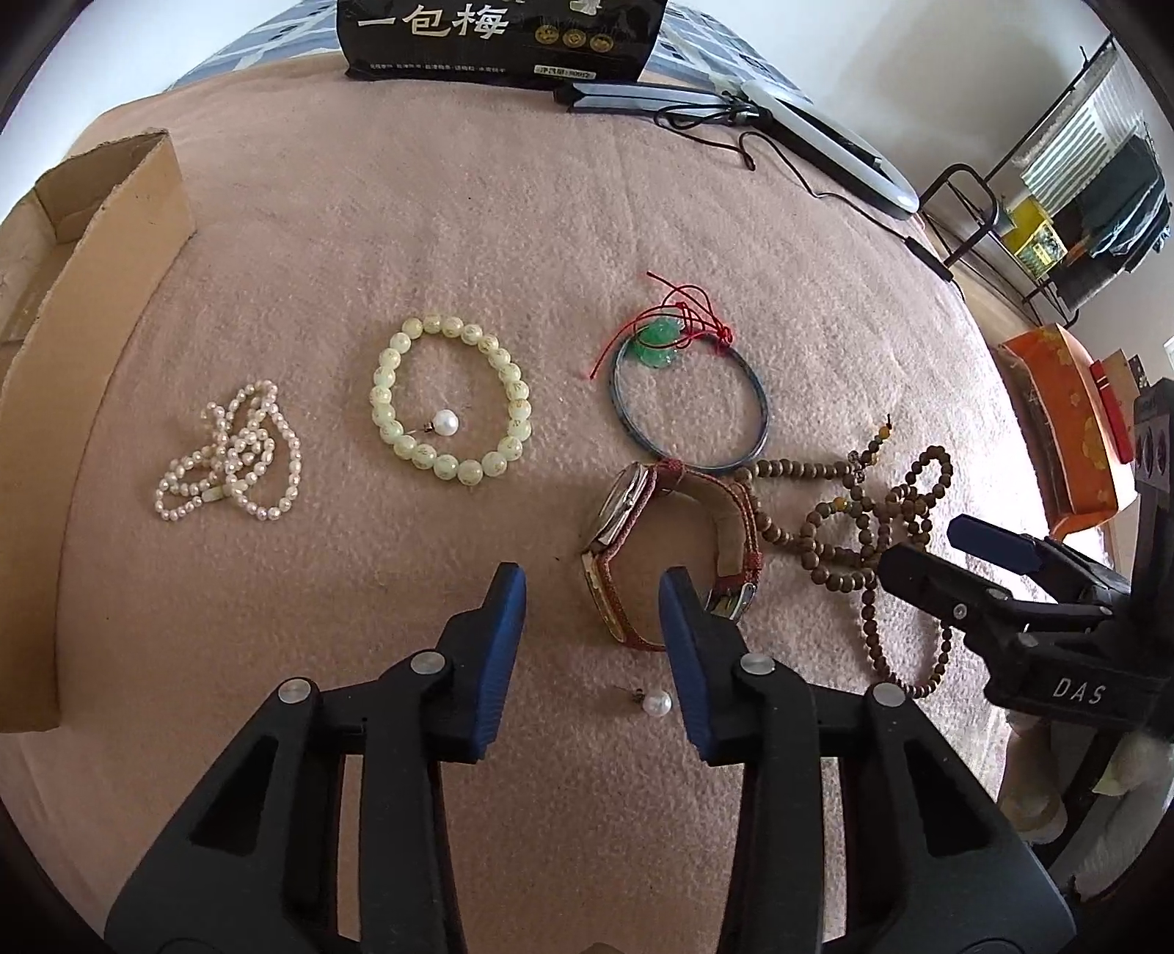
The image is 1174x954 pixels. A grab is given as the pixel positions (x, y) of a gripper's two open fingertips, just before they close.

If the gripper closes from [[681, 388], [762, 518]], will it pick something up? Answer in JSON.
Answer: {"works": false, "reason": "slips"}

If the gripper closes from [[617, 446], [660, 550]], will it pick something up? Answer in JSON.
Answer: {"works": true}

